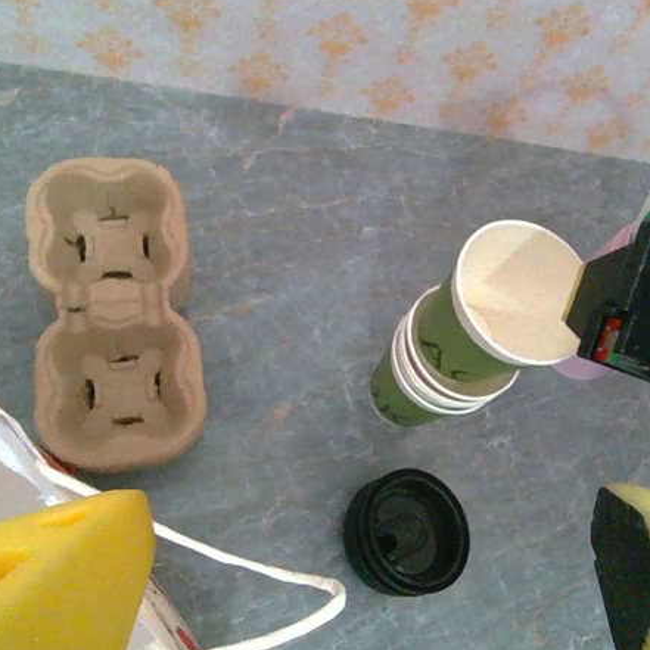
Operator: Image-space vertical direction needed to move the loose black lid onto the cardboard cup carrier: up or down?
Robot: Up.
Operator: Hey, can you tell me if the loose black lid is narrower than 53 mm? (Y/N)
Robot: N.
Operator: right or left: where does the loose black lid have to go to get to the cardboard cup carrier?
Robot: Left.
